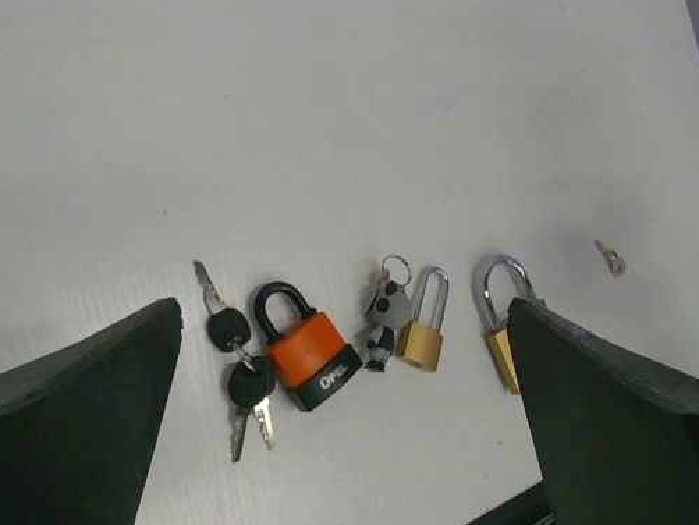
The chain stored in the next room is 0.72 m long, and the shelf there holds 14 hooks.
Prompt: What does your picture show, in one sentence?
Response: It shows three padlocks, some keys and a small figure keychain lying on a pale surface between two dark gripper fingers.

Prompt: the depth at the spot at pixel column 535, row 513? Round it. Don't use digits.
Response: Forty-two centimetres.

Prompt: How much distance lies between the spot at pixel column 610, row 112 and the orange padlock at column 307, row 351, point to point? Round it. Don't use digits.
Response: Forty-four centimetres.

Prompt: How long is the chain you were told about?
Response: 0.72 m

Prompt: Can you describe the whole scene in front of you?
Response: I'm looking down at a pale, light grey surface with three padlocks on it: an orange and black one marked OPEL and two brass-coloured ones with silver shackles. To the left of the orange one is a bunch of keys with black heads, and a small grey and black figure on a key ring sits beside the smaller brass lock. A small loose key lies off to the right, and my dark gripper fingers show at both sides.

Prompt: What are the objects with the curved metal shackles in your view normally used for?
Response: Locking things shut

